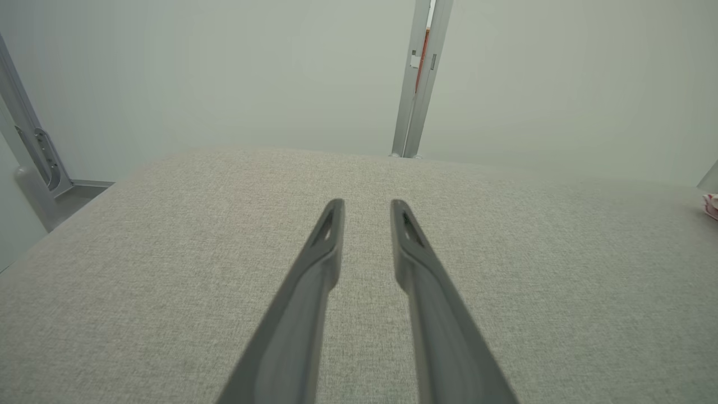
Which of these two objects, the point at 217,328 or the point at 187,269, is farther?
the point at 187,269

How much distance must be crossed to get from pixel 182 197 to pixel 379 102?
0.524 metres

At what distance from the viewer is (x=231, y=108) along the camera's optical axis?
71.1 centimetres

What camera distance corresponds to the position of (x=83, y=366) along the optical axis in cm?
15.9

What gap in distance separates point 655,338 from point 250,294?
324 millimetres

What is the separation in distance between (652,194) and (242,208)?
62.6 centimetres

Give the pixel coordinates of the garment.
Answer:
[711,205]

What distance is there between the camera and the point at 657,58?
0.632m

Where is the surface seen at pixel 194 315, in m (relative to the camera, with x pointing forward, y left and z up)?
(0.192, 0.117, -0.089)

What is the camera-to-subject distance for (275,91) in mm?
688

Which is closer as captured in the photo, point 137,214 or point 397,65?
point 137,214

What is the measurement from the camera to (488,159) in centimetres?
78.2

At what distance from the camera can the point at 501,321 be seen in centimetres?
20.8

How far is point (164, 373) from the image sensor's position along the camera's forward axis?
0.531 ft

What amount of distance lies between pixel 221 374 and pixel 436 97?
69.7 cm

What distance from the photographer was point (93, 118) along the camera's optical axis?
723 mm

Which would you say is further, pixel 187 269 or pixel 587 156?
pixel 587 156

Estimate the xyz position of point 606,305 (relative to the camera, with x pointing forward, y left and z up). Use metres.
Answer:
(0.227, -0.215, -0.099)
